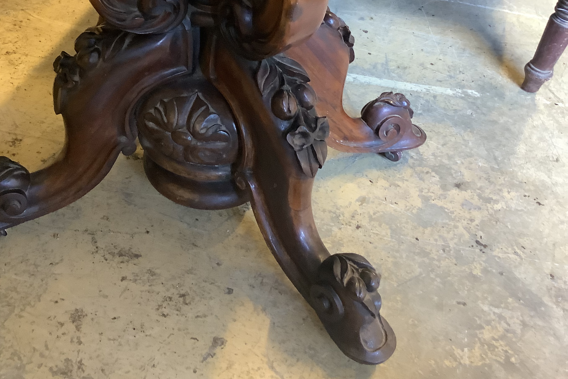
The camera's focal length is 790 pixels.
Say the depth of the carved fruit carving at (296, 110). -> about 839 millimetres
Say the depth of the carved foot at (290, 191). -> about 879 millimetres
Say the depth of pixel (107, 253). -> about 961 millimetres
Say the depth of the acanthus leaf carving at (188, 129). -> about 893 millimetres
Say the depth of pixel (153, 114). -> about 903 millimetres
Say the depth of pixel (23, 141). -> about 1094 millimetres
